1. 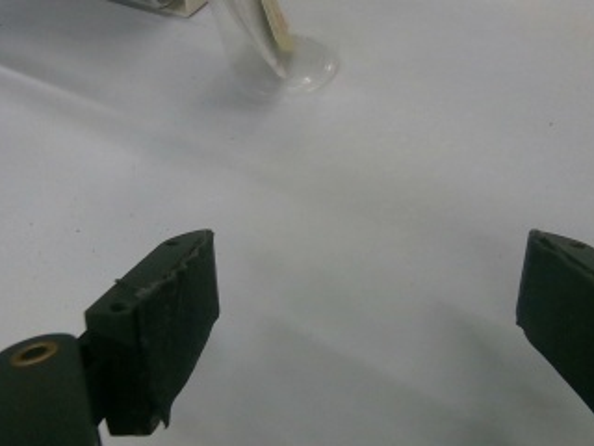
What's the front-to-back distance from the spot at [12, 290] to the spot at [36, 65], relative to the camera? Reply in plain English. 6.6 cm more distance.
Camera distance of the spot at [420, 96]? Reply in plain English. Around 16.9 cm.
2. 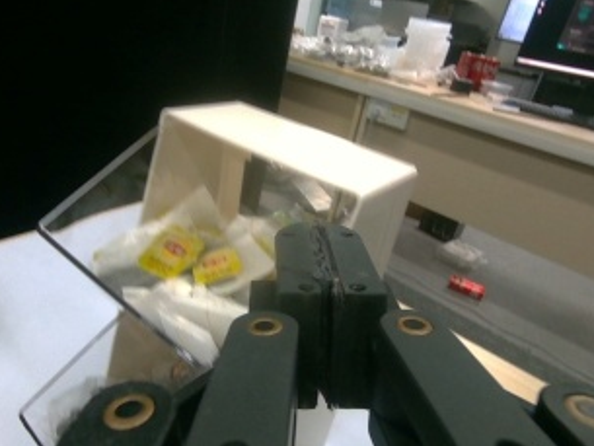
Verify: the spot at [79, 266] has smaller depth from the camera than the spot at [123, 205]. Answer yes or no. yes
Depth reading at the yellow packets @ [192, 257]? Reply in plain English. Roughly 24.0 cm.
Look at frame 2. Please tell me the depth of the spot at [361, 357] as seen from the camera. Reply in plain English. Around 8.1 cm.
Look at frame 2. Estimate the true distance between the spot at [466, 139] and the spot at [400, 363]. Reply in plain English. About 155.5 cm.
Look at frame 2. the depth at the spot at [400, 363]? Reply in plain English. It's roughly 6.4 cm from the lens.
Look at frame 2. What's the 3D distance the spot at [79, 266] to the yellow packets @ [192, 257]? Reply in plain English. roughly 6.7 cm
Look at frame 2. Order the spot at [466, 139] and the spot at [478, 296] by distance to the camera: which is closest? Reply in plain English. The spot at [466, 139] is closest.
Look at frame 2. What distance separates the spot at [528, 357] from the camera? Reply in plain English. 147.8 cm or so.
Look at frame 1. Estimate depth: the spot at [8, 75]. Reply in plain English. Around 20.0 cm.
